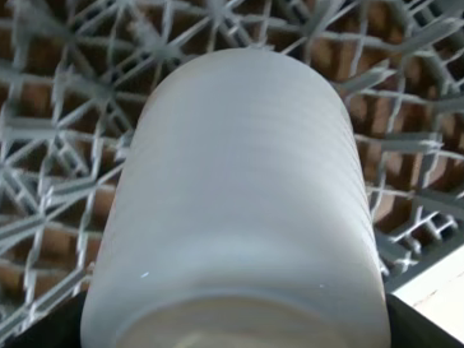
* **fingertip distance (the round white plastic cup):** 3.0 centimetres
